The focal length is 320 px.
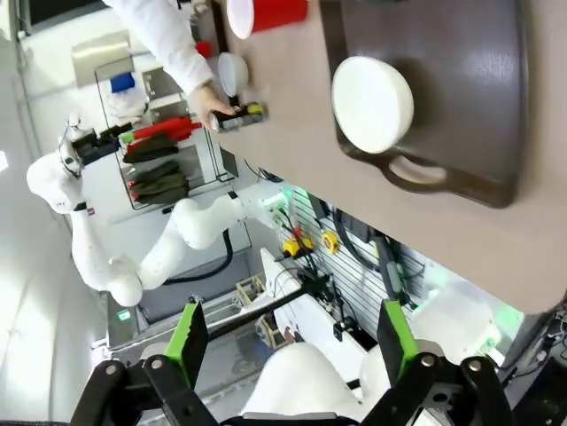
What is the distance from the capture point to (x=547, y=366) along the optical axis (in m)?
0.973

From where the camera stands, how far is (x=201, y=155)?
4317mm

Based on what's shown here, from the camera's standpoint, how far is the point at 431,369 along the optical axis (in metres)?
0.093

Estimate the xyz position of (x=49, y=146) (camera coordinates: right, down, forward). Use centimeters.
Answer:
(-277.7, -85.4, 294.6)

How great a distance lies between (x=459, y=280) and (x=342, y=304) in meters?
0.532

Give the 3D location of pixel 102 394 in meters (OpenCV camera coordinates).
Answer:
(-0.057, 0.054, 0.077)

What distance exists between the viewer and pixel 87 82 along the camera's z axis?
2.870 m

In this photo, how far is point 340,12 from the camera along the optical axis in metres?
0.377

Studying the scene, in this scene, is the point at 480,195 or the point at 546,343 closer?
the point at 480,195

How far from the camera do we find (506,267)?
0.299m

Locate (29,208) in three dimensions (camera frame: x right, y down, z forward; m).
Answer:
(-2.834, -0.134, 2.721)

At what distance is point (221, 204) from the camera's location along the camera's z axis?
3.552 feet

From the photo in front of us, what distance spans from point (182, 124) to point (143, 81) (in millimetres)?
806

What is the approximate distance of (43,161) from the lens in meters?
0.682

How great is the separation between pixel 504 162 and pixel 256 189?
36.66 inches

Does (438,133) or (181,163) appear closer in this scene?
(438,133)

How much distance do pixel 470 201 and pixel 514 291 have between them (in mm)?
117

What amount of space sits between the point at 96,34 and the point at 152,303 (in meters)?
3.795

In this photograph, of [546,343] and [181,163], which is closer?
[546,343]

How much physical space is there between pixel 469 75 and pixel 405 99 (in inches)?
2.91

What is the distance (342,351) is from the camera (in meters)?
1.046

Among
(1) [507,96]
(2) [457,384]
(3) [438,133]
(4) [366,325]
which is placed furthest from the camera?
(4) [366,325]

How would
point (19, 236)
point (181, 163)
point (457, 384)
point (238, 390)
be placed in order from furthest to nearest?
point (181, 163)
point (238, 390)
point (19, 236)
point (457, 384)
